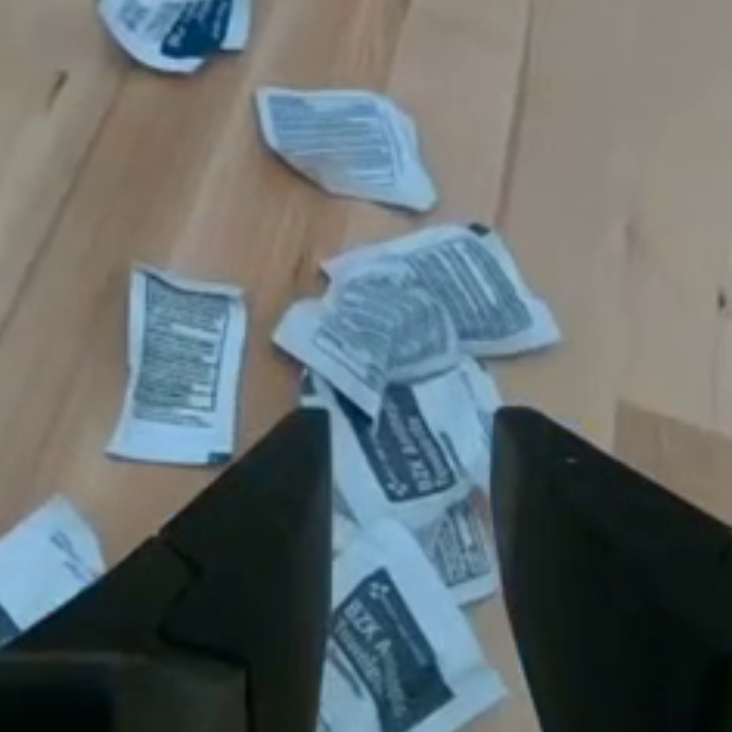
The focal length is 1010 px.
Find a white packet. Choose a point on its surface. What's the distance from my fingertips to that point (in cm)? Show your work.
Where the fingertips would meet: pixel (419, 461), depth: about 11.0 cm
White packet: pixel (184, 311), depth: about 25.6 cm
Ahead = object depth - fingertip depth = 25.6 - 11.0 = 14.6 cm
Right of the fingertips: about -4.6 cm
Down from the fingertips: about -1.2 cm
Total distance = sqrt(ahead^2 + right^2 + down^2) = sqrt(14.6^2 + (-4.6)^2 + (-1.2)^2) = 15.4 cm
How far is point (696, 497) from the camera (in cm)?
26.8
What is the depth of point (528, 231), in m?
0.307
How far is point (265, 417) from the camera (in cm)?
24.9
